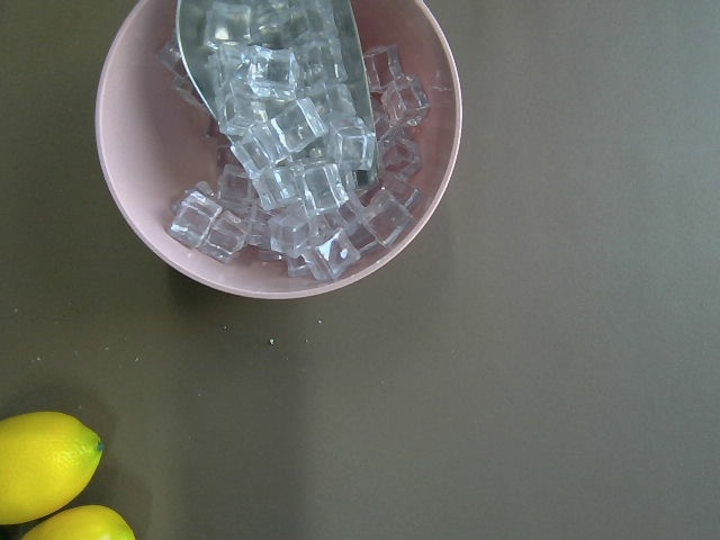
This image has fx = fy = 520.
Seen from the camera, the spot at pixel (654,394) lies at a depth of 36.6 cm.
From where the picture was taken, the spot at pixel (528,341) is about 37.1 cm away.
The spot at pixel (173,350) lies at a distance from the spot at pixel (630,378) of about 32.9 cm.
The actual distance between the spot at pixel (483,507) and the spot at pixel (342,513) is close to 10.0 cm.
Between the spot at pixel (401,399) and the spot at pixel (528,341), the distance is 10.0 cm.
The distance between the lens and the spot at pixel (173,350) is 37.9 cm.
